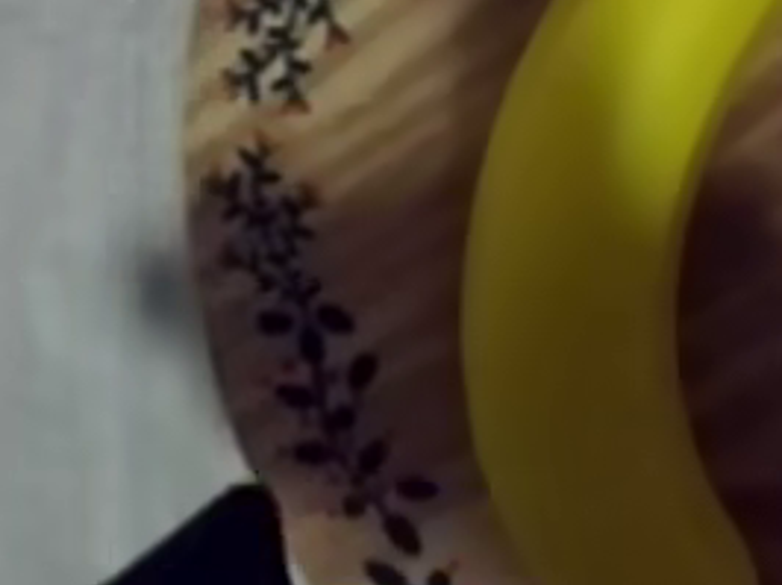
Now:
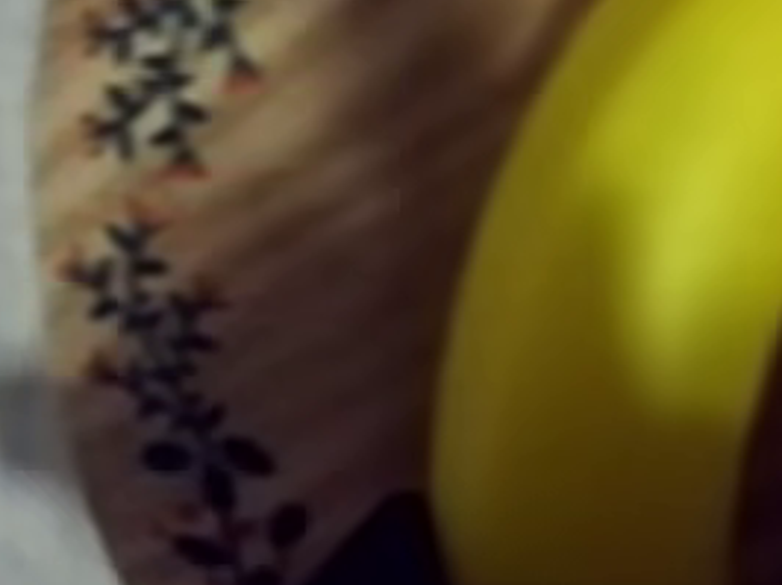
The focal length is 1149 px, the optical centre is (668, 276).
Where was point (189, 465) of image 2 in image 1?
[291, 329]
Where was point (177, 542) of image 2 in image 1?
[279, 390]
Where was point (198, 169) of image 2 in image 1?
[304, 106]
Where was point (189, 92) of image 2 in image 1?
[299, 52]
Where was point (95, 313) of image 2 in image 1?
[226, 214]
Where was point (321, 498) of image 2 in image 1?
[386, 349]
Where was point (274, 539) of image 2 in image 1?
[351, 383]
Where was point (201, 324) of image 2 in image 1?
[303, 219]
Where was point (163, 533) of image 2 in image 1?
[268, 383]
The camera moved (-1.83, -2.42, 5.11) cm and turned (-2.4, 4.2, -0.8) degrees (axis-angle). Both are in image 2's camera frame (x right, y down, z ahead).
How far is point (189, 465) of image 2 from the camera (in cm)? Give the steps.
Match in image 1: (291, 329)
Lens distortion: too large to triangulate
Depth ≈ 13.5 cm
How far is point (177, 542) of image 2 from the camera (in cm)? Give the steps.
Match in image 1: (279, 390)
Lens distortion: too large to triangulate
Depth ≈ 13.8 cm
